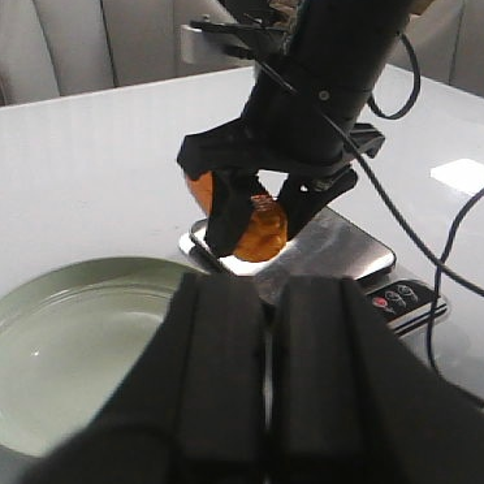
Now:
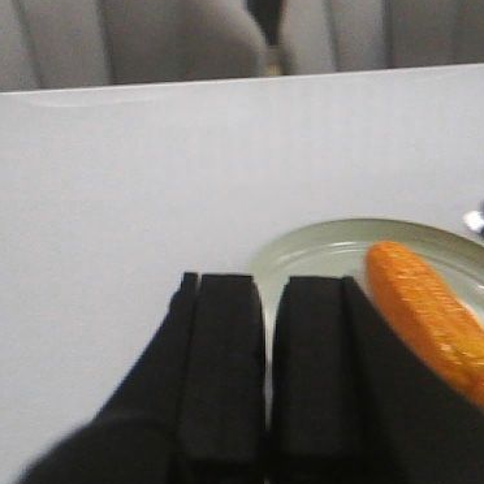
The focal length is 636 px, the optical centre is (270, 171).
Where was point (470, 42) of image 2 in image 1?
[188, 50]
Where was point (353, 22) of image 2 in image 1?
[71, 38]
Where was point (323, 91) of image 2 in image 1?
[42, 121]
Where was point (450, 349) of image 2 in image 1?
hidden
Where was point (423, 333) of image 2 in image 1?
hidden
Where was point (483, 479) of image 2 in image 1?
on the gripper
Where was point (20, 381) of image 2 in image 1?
out of view
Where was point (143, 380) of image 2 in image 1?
on the gripper
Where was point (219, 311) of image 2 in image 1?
on the gripper
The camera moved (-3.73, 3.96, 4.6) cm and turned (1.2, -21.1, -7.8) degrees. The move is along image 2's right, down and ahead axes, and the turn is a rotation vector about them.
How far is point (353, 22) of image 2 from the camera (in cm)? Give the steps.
In image 1: (71, 38)
Lens distortion: small
With the camera's turn undone = (71, 38) rotated by (-1.2, 21.1, 7.8) degrees = (329, 48)
Disparity in y = 48 - 22 = 26 px
Pixels from centre = 48 - 171 = -123 px
Depth = (focal length * move down - pixels from centre * move ahead) / disparity = (636 * 3.96 - (-123) * 4.6) / 26 = (2518.56 - (-565.8)) / 26 = 3084.36 / 26 = 118.6 cm
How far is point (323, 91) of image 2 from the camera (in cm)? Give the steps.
In image 1: (42, 121)
Lens distortion: small
With the camera's turn undone = (42, 121) rotated by (-1.2, 21.1, 7.8) degrees = (292, 124)
Disparity in y = 124 - 91 = 33 px
Pixels from centre = 124 - 171 = -47 px
Depth = (focal length * move down - pixels from centre * move ahead) / disparity = (636 * 3.96 - (-47) * 4.6) / 33 = (2518.56 - (-216.2)) / 33 = 2734.76 / 33 = 82.9 cm
